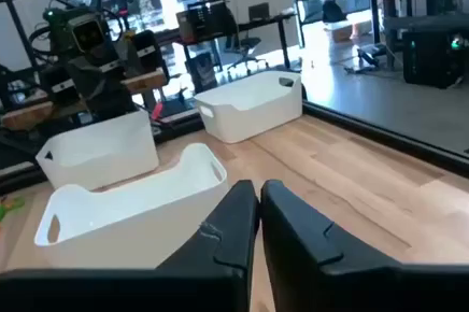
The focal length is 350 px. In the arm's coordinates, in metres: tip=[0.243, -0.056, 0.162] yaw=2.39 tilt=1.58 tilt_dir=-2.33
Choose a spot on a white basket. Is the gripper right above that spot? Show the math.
White basket: at (127, 225)
Going straight down, the gripper lands: below the picture
Error right in the picture ≈ -0.134 m
Error up in the picture ≈ 0.186 m
Picture right, in the arm's axes = (cos(yaw), sin(yaw)) = (cos(2.39), sin(2.39)) = (-0.731, 0.683)
Picture up, in the arm's axes = (-sin(yaw), cos(yaw)) = (-0.683, -0.731)
Move = error right × picture right + error up × picture up = -0.134 × (-0.731, 0.683) + 0.186 × (-0.683, -0.731) = (-0.029, -0.227) m
New position = tip + move = (0.243, -0.056) + (-0.029, -0.227) = (0.214, -0.283) m
Length of the move = √((-0.029)² + (-0.227)²) = 0.229 m
Lined up (within 0.02 m)? 0.229 ≥ 0.02, so no
